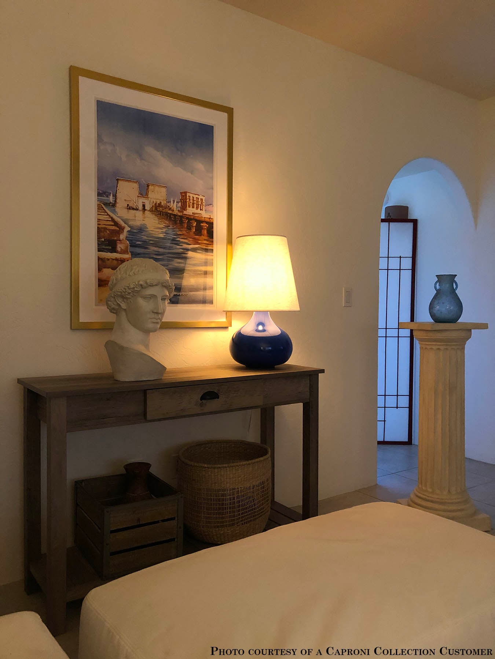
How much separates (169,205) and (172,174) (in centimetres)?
14

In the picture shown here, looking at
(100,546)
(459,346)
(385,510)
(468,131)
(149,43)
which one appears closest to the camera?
(385,510)

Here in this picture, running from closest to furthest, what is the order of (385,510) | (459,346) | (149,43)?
1. (385,510)
2. (149,43)
3. (459,346)

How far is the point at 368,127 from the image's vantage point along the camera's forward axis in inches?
122

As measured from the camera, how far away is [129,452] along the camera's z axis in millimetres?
2320

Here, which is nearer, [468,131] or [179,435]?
[179,435]

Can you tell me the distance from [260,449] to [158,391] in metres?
0.76

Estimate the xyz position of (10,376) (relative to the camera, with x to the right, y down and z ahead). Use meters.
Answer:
(-0.91, 0.18, 2.02)

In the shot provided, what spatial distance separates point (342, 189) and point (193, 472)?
1776 millimetres

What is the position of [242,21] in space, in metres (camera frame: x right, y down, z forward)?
(-0.03, -1.50, 2.56)

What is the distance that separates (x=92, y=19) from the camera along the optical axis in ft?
7.02

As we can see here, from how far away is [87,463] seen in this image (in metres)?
2.21

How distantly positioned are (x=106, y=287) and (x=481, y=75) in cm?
271

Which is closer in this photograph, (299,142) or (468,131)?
(299,142)

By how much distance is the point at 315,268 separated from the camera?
289cm

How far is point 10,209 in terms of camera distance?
200cm

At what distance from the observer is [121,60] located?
87.4 inches

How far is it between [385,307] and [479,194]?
43.7 inches

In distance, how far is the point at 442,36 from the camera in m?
2.81

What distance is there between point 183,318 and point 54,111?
100 centimetres

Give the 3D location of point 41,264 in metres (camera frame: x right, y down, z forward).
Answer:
(-0.81, -0.26, 2.07)

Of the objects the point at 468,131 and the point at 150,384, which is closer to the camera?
the point at 150,384

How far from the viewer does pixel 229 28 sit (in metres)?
2.52
